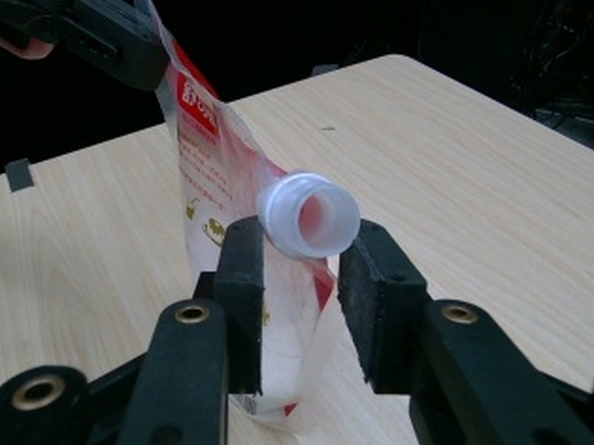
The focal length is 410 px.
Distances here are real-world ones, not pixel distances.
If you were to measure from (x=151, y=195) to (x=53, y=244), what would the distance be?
0.093 metres

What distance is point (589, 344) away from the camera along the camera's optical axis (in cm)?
29.6

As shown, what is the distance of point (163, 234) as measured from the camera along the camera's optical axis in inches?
13.51

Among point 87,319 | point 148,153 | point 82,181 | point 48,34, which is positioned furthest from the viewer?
point 148,153

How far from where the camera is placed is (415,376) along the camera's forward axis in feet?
0.254

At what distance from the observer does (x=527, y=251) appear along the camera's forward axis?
0.353 meters

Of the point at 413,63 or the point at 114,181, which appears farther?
the point at 413,63

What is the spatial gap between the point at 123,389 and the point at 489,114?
1.753 ft

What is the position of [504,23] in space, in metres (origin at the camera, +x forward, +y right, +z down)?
(1.317, 0.641, -0.619)

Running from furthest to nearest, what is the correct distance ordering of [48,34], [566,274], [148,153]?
[148,153]
[566,274]
[48,34]

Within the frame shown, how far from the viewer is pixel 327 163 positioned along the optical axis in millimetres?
422

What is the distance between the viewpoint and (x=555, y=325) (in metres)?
0.305

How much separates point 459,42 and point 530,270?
1271mm

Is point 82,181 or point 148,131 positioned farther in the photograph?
point 148,131

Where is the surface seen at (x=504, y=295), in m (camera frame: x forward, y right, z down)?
(0.320, 0.156, 0.055)

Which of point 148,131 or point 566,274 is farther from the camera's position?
point 148,131

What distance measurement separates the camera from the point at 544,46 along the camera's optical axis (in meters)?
1.619

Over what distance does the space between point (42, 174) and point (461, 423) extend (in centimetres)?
43.8

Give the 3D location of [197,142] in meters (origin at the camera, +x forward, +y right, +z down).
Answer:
(0.169, -0.042, -0.034)

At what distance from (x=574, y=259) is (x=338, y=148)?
23.1 cm

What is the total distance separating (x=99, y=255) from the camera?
32.3cm

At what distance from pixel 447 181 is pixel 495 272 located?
0.110 m

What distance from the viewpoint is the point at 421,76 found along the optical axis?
565 mm
